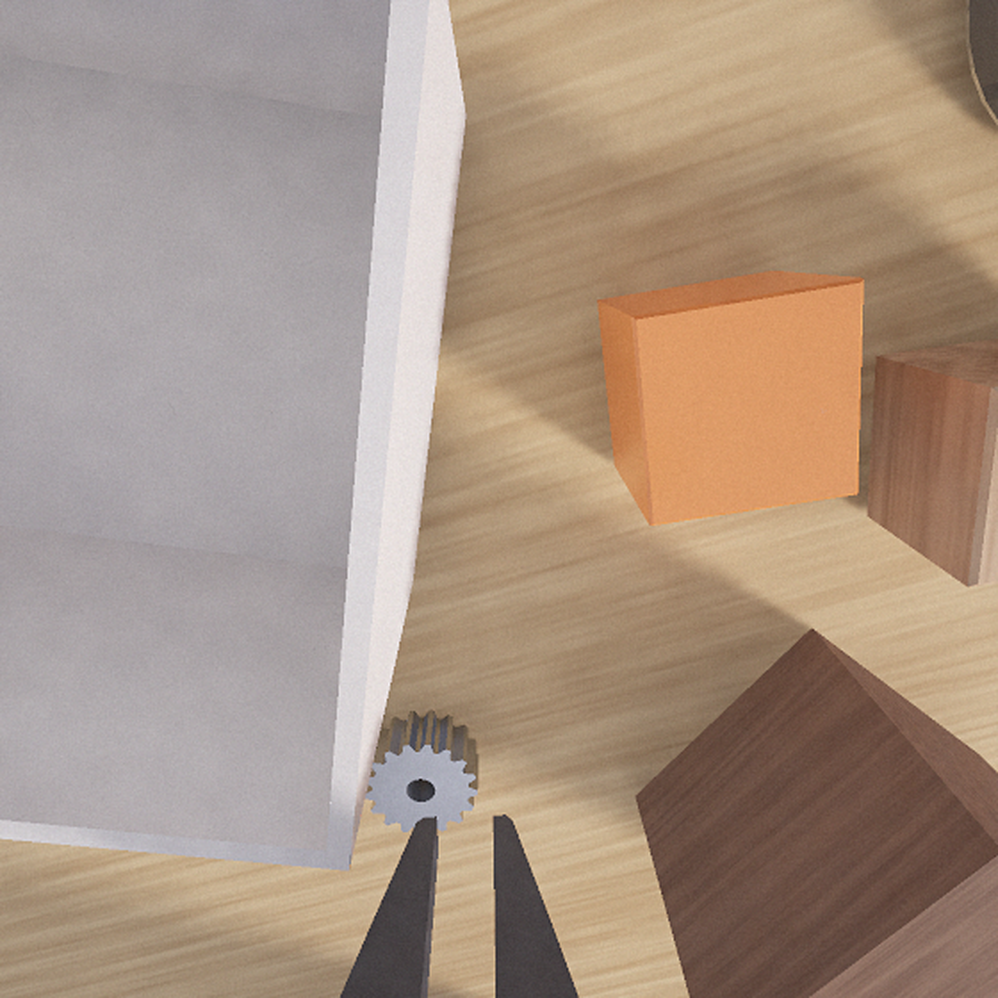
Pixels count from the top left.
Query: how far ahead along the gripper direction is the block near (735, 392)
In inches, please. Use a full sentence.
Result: Along the tool axis, the block near (735, 392) sits beyond the tool tip by 1.0 inches.
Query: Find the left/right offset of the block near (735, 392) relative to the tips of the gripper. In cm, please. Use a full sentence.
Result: The lateral offset of the block near (735, 392) from the gripper fingertips is 3.8 centimetres right.
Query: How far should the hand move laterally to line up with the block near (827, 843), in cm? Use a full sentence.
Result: Lining my fingers up with the block near (827, 843) takes a sideways move of 6.0 centimetres right.
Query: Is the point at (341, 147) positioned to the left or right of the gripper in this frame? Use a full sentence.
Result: In the photo, the point at (341, 147) is found to the left of the gripper.
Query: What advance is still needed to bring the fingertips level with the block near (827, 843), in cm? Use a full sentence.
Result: Looking down the gripper's axis, the fingertips are behind the block near (827, 843) by 1.6 centimetres.
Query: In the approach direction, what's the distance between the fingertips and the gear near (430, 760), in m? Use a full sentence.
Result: In the gripper's forward direction, the gap from the tips to the gear near (430, 760) measures 0.046 metres.
